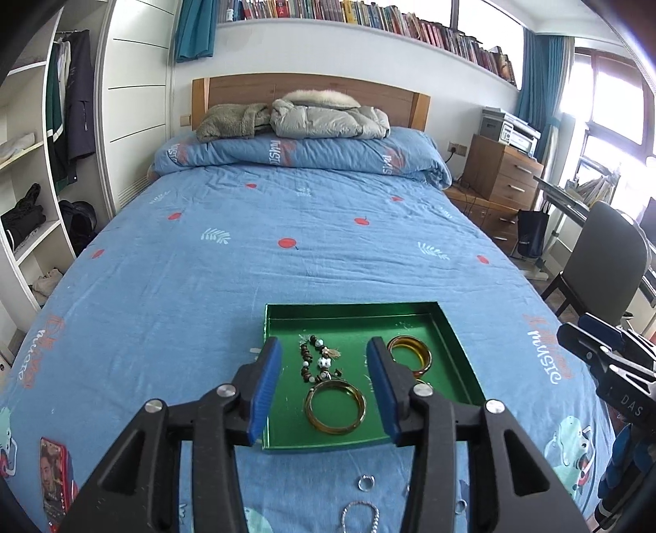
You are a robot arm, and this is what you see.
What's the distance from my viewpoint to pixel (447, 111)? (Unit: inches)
Roughly 53.7 in.
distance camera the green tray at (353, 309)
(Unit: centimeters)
Roughly 40.4 cm.
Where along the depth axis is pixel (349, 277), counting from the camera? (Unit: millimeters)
Roughly 504 mm.
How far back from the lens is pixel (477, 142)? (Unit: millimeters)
Roughly 1431 mm.
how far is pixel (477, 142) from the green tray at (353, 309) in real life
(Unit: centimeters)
Roughly 183.5 cm.
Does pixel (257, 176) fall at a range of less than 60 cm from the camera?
No.
